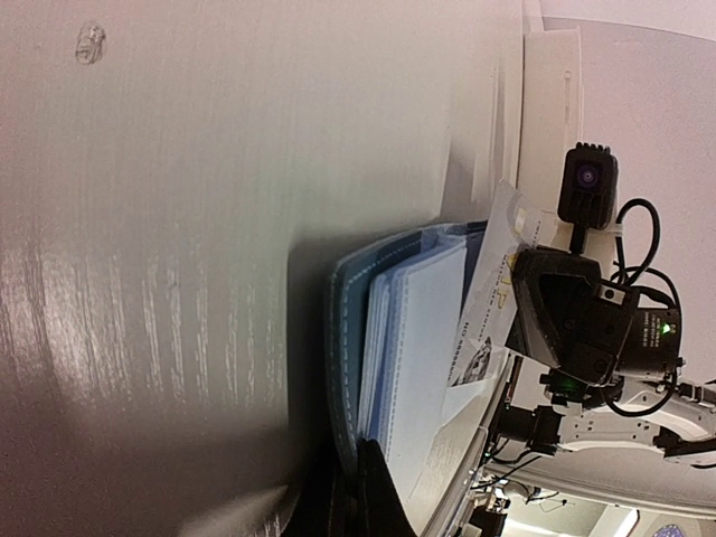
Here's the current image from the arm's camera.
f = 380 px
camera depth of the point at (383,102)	0.088 metres
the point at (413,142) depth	0.107 metres
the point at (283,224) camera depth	0.066 metres
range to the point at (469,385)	0.161 metres
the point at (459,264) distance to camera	0.124 metres
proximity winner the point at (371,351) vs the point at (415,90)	the point at (371,351)
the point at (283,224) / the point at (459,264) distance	0.076 metres
